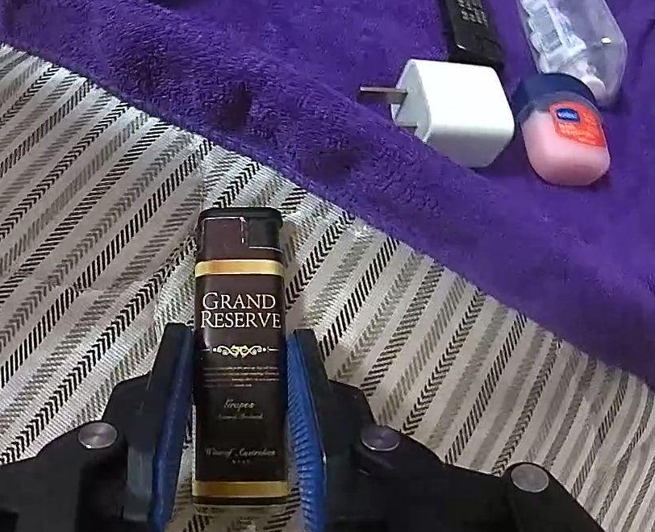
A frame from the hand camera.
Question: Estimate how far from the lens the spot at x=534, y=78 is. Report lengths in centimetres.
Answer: Around 15.8 centimetres.

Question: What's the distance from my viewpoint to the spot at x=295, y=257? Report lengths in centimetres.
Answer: The camera is 13.9 centimetres from the spot at x=295, y=257.

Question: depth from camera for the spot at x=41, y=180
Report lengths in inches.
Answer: Estimated at 5.1 inches.

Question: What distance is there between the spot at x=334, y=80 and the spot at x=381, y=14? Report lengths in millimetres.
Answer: It's about 43 millimetres.

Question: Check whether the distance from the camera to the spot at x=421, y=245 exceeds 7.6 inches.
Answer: no

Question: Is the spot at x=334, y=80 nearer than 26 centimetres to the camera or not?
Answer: yes

